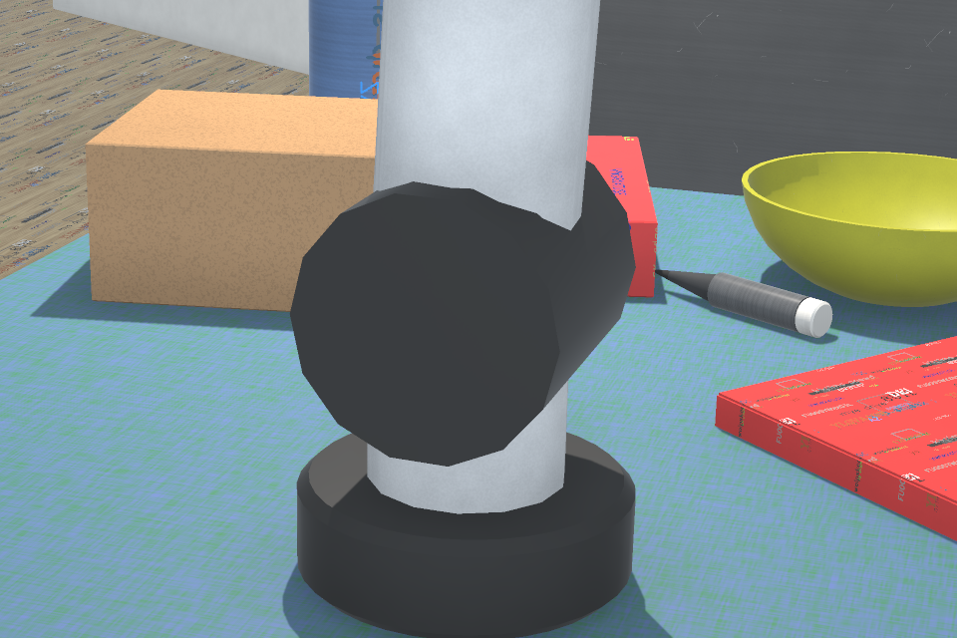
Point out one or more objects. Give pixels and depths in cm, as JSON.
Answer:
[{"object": "marker", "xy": [757, 301], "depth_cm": 91.3}]

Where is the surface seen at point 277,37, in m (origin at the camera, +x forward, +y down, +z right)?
(4.975, -0.730, -0.521)

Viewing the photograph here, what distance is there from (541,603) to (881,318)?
381 millimetres

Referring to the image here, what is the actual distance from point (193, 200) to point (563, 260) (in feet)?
1.177

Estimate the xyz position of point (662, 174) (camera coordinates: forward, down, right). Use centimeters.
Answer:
(137.0, -10.3, 13.1)

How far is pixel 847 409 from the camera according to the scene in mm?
771

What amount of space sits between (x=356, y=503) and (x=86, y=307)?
0.338 m

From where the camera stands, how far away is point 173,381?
2.706 ft

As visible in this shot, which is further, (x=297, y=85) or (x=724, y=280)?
(x=297, y=85)

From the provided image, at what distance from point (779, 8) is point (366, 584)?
0.800m

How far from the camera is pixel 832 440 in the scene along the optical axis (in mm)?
739

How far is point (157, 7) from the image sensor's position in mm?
5361

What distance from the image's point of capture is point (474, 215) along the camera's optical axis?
0.567 meters

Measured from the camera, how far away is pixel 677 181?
1368mm

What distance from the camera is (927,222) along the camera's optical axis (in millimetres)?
1028

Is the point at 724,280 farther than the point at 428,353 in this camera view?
Yes

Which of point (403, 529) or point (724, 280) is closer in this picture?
point (403, 529)

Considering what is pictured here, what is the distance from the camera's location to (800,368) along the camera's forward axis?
86.0 centimetres
